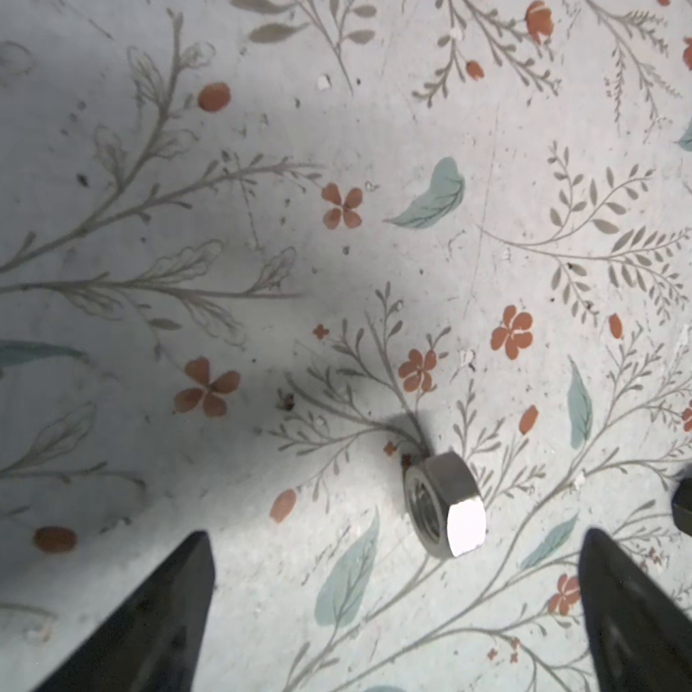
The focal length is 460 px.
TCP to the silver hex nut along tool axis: 21 mm.
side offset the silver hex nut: Right 14 mm.
